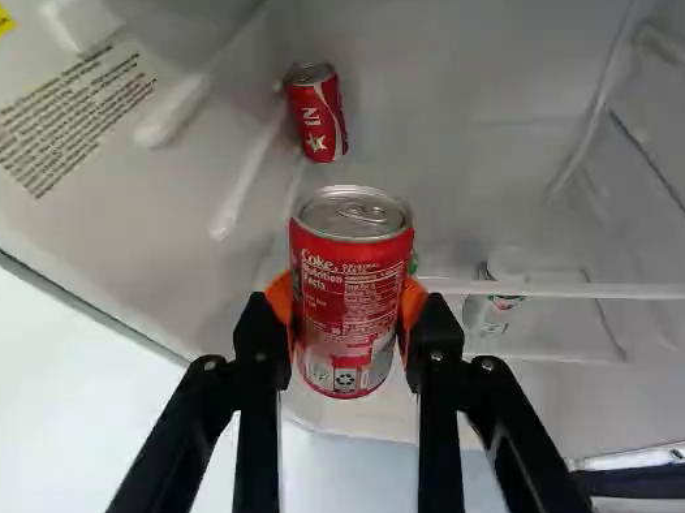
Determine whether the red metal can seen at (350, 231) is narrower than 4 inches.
yep
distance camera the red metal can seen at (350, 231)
Close to 5.4 inches.
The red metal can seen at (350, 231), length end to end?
Best guess, 4.5 inches.
